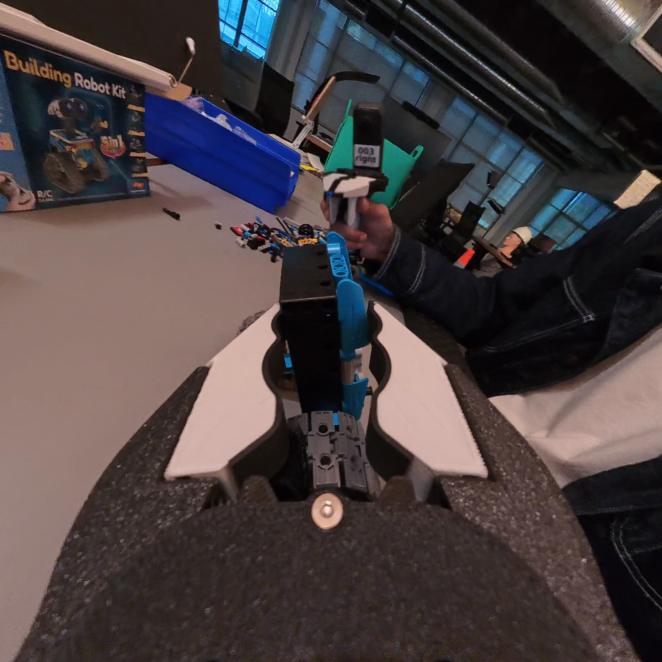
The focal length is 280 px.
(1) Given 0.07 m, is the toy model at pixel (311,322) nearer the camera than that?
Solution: No.
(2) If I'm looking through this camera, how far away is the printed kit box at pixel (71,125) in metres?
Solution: 0.271
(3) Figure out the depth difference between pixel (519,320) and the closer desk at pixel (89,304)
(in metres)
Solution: 0.236
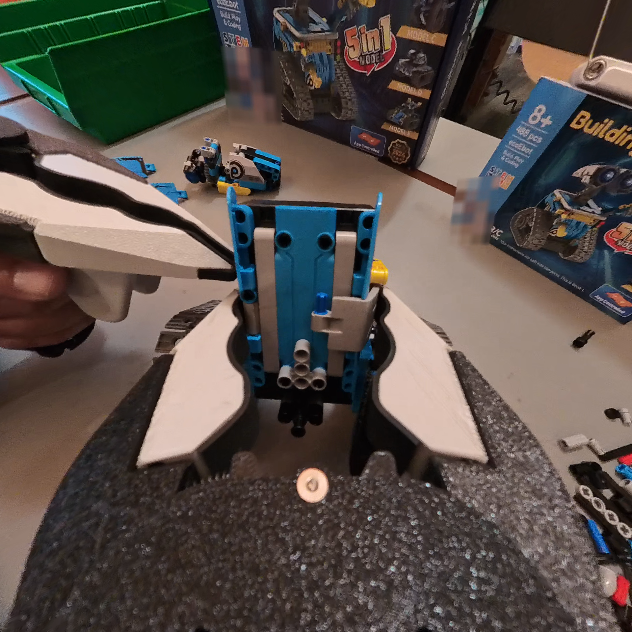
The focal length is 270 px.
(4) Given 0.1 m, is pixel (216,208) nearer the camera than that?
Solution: No.
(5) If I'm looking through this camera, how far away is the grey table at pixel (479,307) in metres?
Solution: 0.249
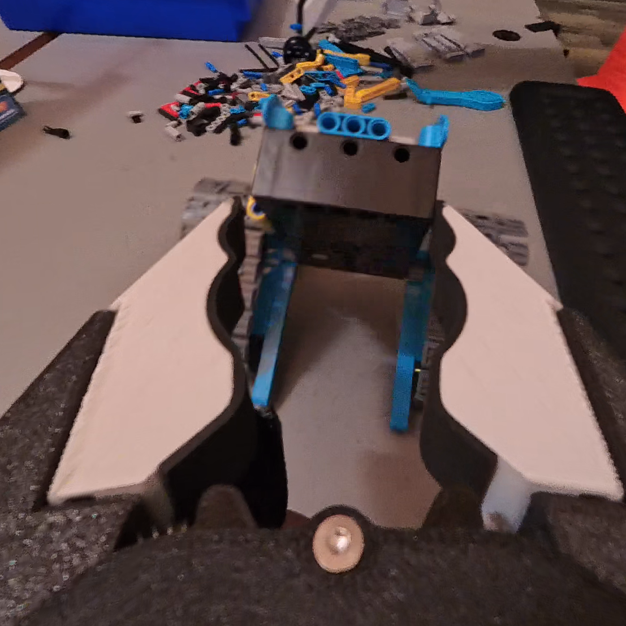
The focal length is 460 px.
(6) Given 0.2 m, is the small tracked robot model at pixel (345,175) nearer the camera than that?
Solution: Yes.
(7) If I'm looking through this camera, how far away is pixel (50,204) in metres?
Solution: 0.326
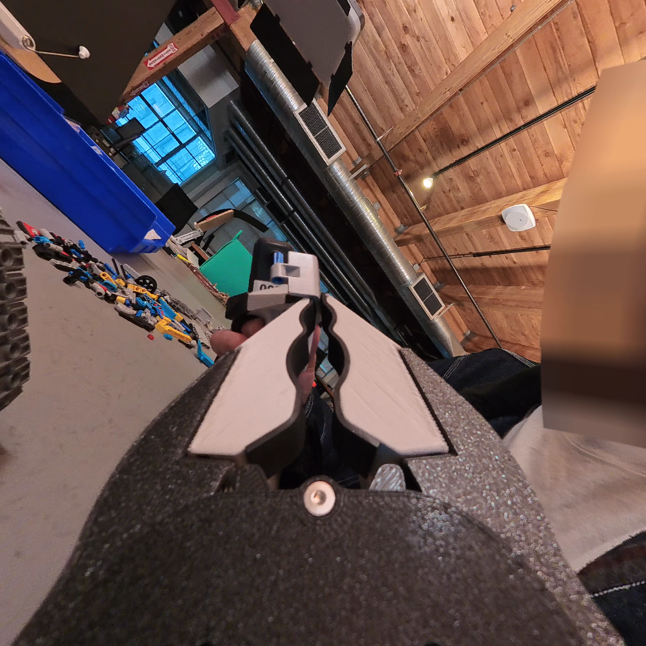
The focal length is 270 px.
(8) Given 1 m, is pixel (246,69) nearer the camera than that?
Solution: No.
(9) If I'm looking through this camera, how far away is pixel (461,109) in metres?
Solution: 2.580
